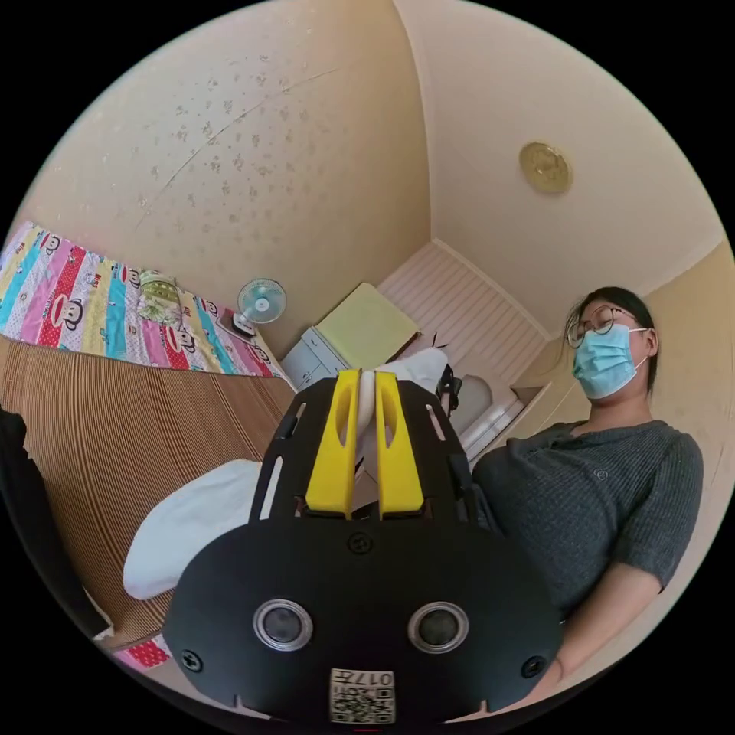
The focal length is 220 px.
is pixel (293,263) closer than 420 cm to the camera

yes

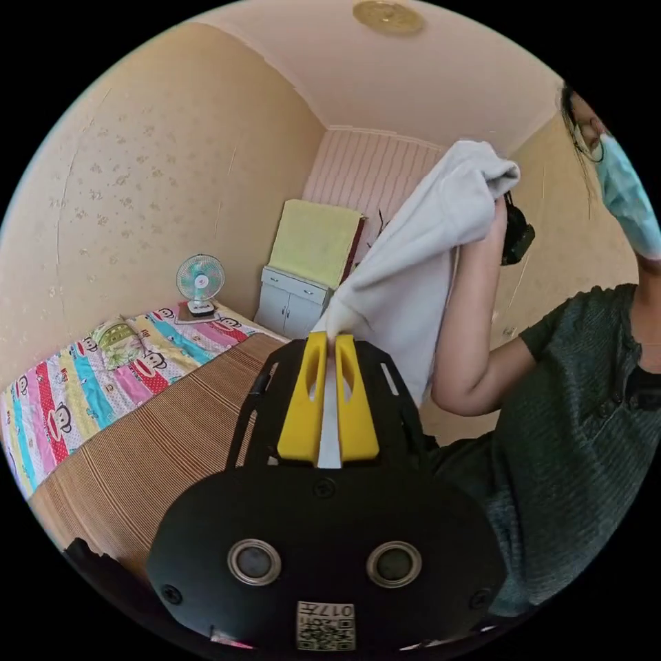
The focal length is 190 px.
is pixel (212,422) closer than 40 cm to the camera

no

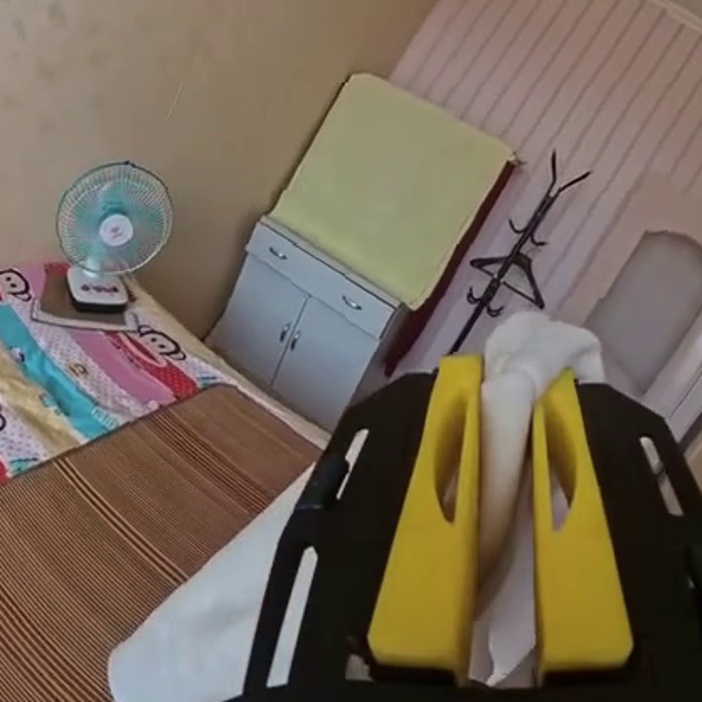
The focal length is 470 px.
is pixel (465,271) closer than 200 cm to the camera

no

